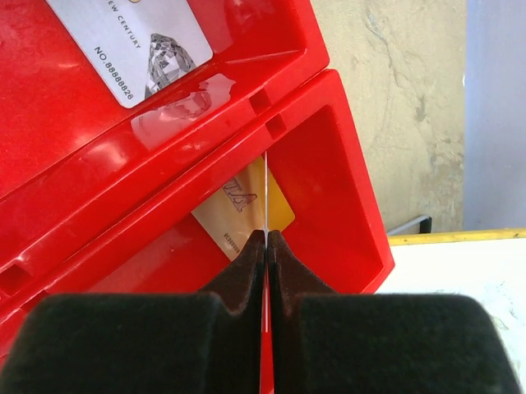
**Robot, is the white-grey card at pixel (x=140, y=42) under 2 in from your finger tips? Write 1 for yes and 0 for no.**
0

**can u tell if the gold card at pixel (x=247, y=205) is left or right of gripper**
left

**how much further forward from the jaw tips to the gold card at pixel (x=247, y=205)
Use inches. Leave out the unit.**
1.6

